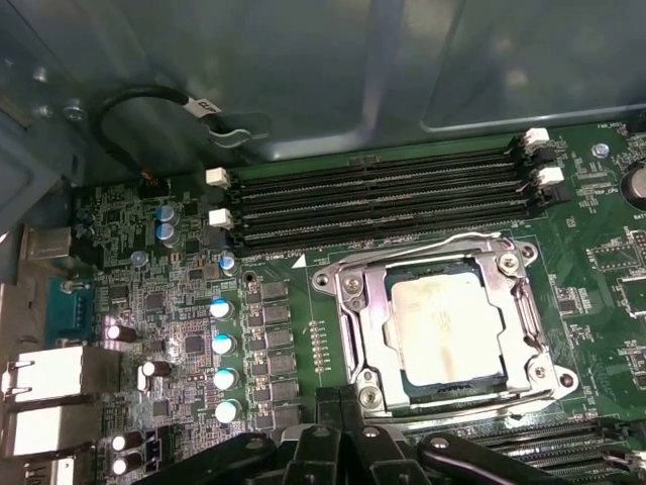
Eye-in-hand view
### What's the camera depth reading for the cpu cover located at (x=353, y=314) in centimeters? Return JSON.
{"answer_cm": 16.9}

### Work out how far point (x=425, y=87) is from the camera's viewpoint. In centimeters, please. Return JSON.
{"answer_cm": 16.4}

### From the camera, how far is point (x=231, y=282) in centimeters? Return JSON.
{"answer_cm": 17.9}

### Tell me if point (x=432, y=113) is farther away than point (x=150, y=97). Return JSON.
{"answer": true}

